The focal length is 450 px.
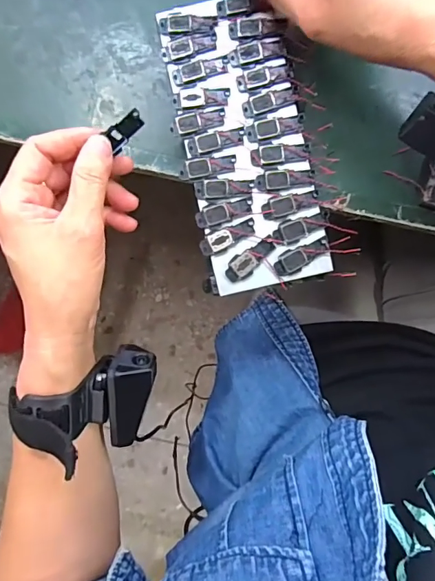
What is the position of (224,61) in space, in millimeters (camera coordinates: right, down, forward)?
(5, -159, 303)

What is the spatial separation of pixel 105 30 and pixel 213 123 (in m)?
0.11

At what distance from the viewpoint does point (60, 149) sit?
27.0cm

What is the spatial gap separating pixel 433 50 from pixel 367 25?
3.6 centimetres

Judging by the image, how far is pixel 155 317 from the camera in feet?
3.51

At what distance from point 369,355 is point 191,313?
653mm

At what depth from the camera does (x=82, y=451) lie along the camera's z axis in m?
0.31

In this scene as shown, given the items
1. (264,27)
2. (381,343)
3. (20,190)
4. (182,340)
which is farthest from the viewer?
(182,340)

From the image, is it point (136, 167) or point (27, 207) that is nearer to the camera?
point (27, 207)

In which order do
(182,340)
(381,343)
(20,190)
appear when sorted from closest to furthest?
1. (20,190)
2. (381,343)
3. (182,340)

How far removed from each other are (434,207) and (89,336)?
25.6 cm

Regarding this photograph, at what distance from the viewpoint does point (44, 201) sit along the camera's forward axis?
0.892ft

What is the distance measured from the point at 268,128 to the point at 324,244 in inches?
3.46

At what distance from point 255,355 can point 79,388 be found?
19.3 centimetres

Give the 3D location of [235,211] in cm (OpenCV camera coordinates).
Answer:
(1.3, -5.5, 30.6)

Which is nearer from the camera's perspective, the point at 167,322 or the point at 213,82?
the point at 213,82

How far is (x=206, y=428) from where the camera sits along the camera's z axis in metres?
0.46

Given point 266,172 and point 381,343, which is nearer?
point 266,172

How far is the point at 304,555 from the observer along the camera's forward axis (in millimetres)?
214

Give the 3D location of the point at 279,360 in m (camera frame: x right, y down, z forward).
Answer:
(0.057, 0.063, 0.419)

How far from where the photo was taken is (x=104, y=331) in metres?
1.05

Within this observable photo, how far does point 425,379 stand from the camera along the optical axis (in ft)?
1.35

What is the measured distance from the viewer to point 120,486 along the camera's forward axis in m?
1.07
